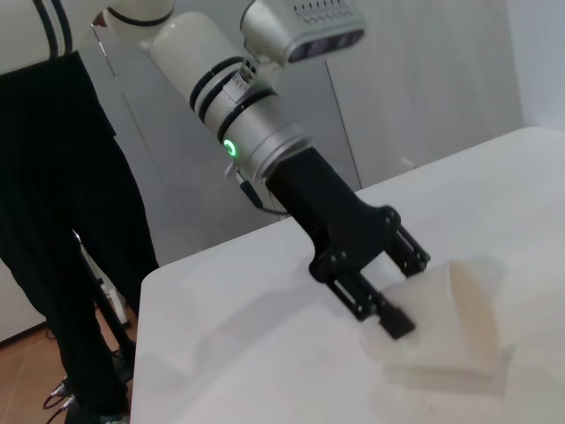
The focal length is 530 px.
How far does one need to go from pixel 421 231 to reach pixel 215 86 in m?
0.32

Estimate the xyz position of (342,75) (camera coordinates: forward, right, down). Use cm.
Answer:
(162.7, 16.3, -41.9)

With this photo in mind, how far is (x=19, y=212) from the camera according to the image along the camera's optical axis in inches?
46.65

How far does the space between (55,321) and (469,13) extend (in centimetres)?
116.1

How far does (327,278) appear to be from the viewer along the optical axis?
0.38 meters

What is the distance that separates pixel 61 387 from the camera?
5.354ft

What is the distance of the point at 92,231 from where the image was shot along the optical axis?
4.248 ft

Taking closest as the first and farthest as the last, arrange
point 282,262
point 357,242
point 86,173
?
point 357,242
point 282,262
point 86,173

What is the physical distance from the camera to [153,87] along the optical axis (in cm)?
166.1

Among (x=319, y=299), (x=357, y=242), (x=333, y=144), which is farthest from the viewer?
(x=333, y=144)

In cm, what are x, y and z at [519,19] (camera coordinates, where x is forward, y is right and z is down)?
(72.8, 31.1, -26.1)

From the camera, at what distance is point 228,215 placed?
6.070 ft

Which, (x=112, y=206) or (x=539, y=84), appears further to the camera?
(x=112, y=206)

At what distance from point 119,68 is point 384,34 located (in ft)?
2.66

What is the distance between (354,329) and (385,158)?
3.881 ft

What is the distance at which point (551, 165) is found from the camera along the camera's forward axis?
673 millimetres

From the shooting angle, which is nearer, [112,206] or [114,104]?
[112,206]

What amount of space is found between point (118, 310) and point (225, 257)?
1.45 metres

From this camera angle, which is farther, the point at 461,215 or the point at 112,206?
the point at 112,206

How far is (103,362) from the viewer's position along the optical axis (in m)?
1.44

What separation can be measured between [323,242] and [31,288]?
1111 millimetres

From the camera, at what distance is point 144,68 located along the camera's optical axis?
1.64 meters

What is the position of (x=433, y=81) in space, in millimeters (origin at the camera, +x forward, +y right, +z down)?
(1205, 326, -296)
